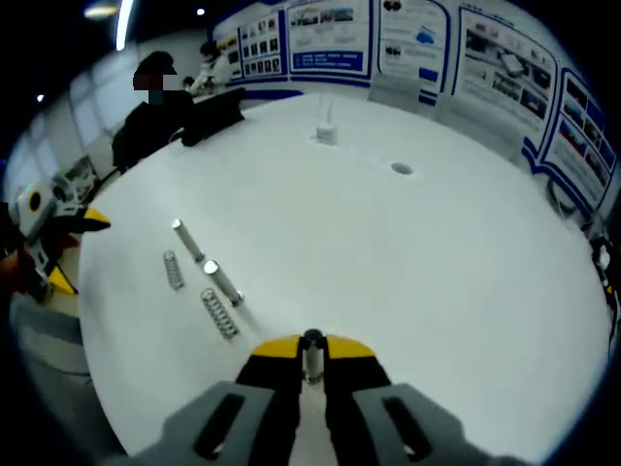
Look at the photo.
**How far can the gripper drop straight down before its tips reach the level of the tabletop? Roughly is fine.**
~4 cm

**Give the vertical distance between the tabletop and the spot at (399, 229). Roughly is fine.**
~0 cm

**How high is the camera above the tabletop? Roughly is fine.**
~17 cm

